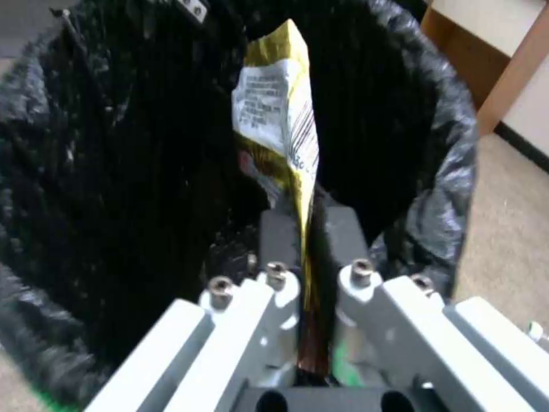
The z-distance from the camera to the surface at 355,19 is 0.7 ft.
The distance from the camera to the surface at 498,242 comes out to 2.7 ft.
With the surface at 500,261 set to zero depth, the surface at 479,87 sits at 1.9 ft.
The actual distance between the surface at 449,35 and the surface at 500,261 is close to 3.4 ft.
The range from the camera to the surface at 514,125 is 4.3 ft.
The surface at 479,87 and the surface at 520,115 sit about 0.6 ft from each other.
The surface at 449,35 sits 4.6 ft from the camera.
From the look of it, the surface at 520,115 is 4.2 ft from the camera.
